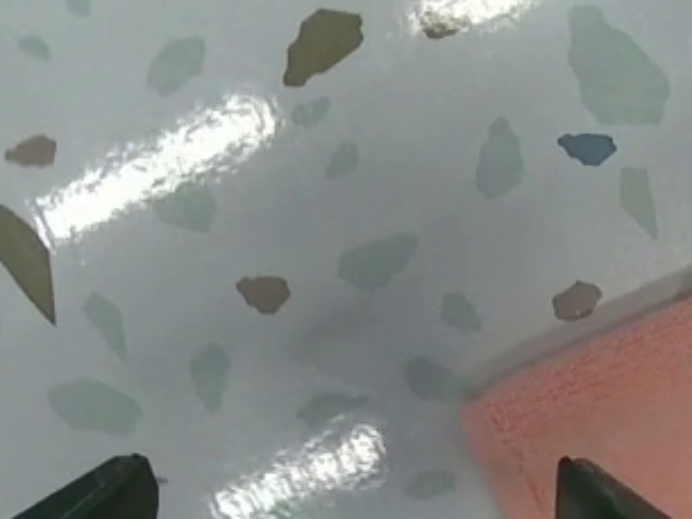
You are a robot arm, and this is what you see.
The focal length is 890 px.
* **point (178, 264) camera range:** 7.5 inches
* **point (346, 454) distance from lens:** 7.7 inches
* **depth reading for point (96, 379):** 7.8 inches
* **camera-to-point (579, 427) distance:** 7.4 inches
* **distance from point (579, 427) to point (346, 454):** 2.0 inches
